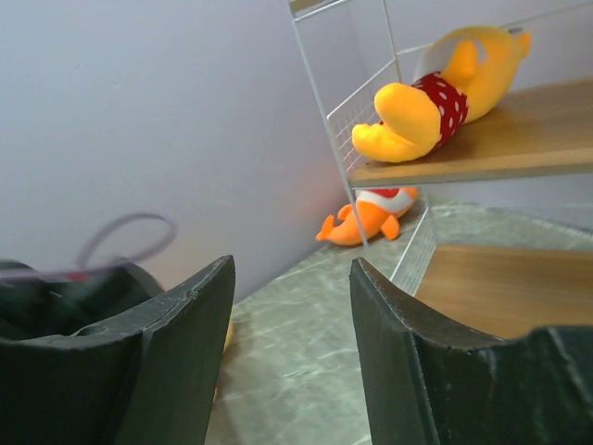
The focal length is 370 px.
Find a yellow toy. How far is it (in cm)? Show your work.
Position in the image: (466, 71)
Endpoints: (368, 157), (516, 30)
Size in pixels = sqrt((516 - 368)^2 + (157 - 30)^2) = 195 px
Real size: about 18.6 cm
Depth = focal length * real size / size in pixels = 370 * 18.6 / 195 = 35.3 cm
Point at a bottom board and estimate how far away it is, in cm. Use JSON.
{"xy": [501, 291], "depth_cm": 47.9}
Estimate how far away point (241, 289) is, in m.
0.72
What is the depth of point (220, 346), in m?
0.12
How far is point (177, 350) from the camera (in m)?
0.09
